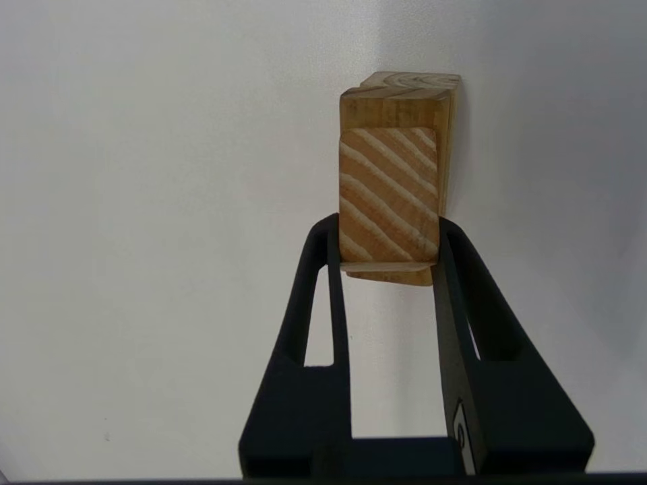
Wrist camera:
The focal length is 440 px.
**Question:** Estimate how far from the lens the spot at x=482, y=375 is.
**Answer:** 7.3 centimeters

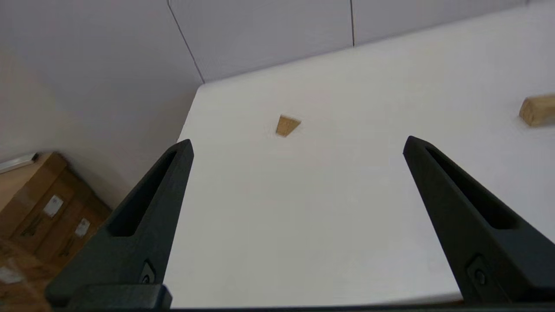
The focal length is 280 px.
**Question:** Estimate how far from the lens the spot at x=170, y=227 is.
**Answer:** 9.2 centimeters

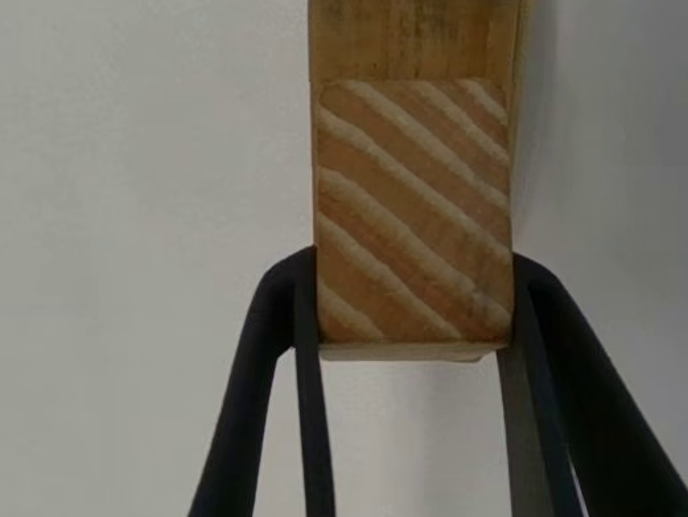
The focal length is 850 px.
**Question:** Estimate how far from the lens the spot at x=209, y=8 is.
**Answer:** 17.2 centimeters

